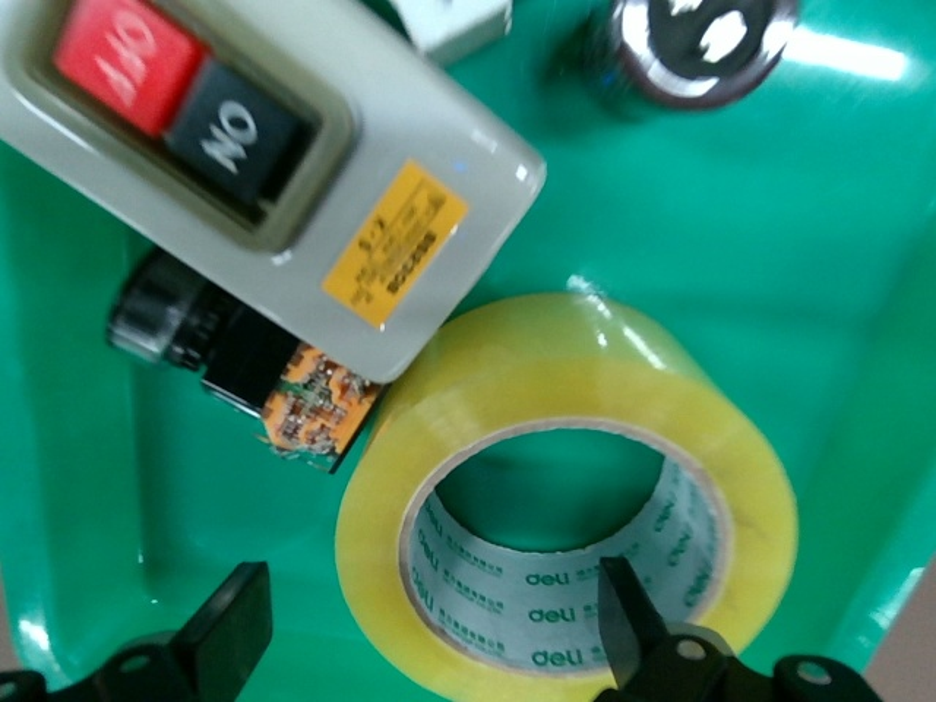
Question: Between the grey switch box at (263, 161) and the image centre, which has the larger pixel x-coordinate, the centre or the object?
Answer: The centre.

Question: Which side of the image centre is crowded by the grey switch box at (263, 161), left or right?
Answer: Left.

